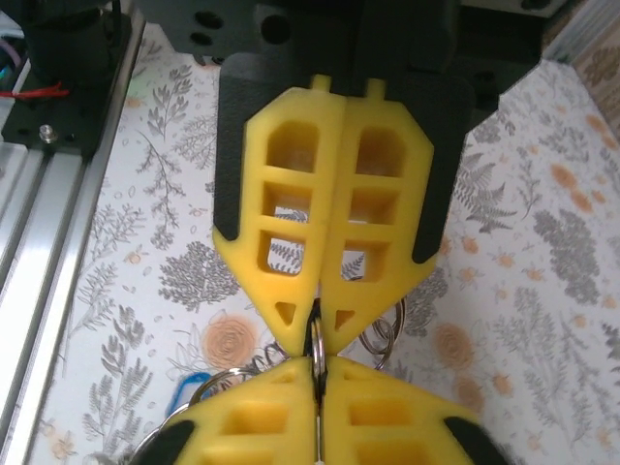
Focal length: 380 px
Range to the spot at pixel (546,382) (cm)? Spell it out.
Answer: Thirty-four centimetres
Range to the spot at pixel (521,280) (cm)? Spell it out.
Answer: Forty centimetres
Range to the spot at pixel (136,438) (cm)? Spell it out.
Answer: Twenty-four centimetres
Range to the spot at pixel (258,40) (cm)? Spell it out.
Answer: Eight centimetres
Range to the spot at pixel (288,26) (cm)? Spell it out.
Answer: Eight centimetres
